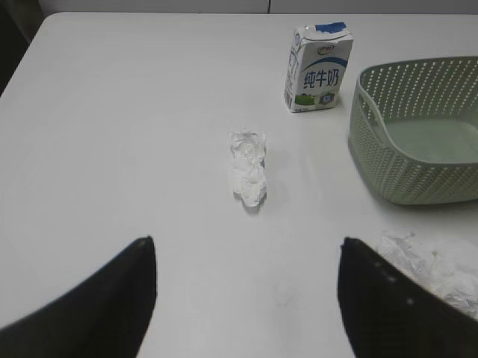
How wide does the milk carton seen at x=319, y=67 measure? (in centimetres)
approx. 7.1 centimeters
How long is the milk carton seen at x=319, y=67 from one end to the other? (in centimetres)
approx. 10.9 centimeters
